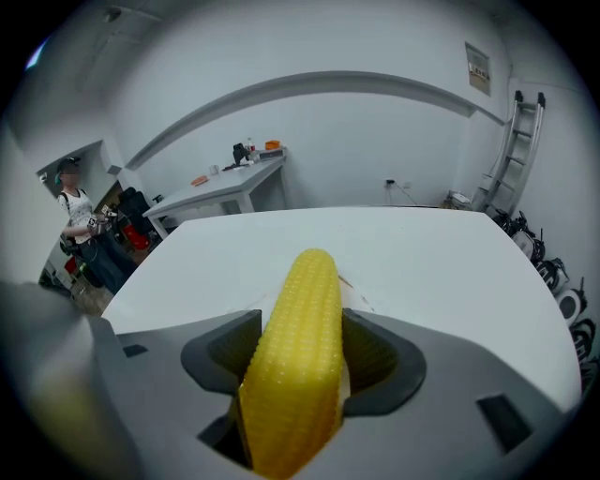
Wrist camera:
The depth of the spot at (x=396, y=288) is 5.9 inches.
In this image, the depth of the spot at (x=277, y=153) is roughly 50.6 inches.
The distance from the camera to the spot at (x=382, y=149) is 47.3 inches.
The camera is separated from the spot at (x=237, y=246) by 10.0 inches.
